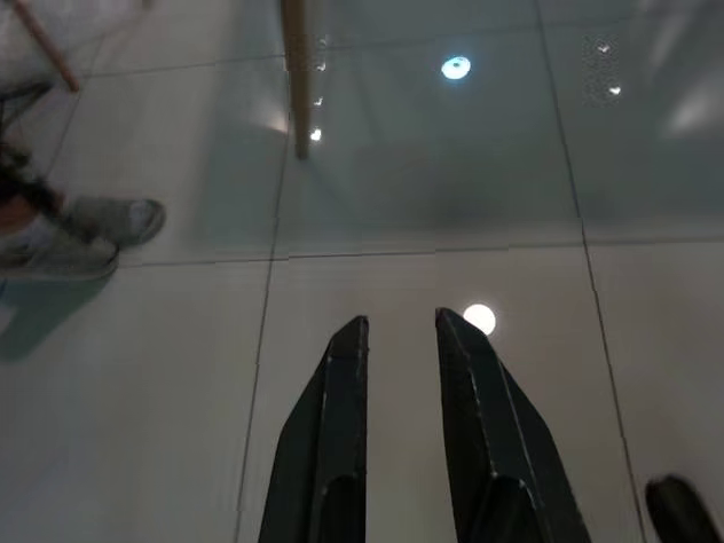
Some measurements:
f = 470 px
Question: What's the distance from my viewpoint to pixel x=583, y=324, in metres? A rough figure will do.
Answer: 0.76 m or so.

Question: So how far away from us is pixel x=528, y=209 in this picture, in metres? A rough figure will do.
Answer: Roughly 0.86 m.

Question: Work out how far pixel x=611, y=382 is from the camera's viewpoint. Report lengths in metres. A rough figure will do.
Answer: 0.70 m.

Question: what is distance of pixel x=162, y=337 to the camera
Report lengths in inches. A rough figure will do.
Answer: Estimated at 33 in.

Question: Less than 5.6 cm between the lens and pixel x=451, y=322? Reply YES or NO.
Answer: NO

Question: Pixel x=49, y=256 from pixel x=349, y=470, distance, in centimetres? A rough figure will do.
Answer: Around 97 cm.

